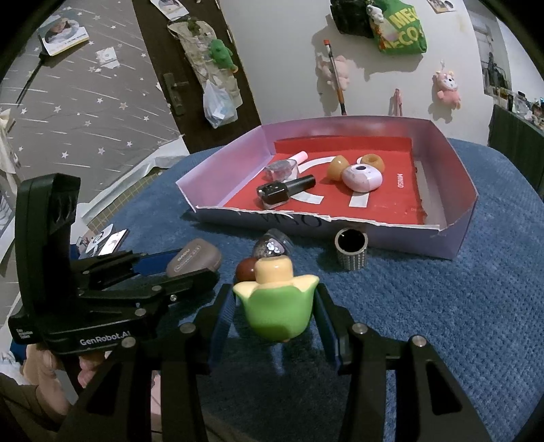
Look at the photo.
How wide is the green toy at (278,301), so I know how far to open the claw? Approx. 39 millimeters
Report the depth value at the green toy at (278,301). Approx. 100 millimeters
